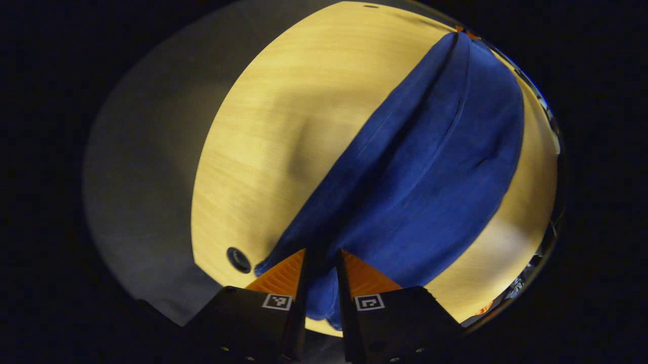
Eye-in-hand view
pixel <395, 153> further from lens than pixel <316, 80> No.
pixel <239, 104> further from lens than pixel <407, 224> Yes.
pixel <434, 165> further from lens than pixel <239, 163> No.
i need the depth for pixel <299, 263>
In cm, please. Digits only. 11.1
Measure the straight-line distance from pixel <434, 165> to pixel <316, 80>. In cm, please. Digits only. 15.1
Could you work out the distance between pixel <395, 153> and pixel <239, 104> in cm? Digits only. 19.5
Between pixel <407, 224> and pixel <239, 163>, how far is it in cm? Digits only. 18.8
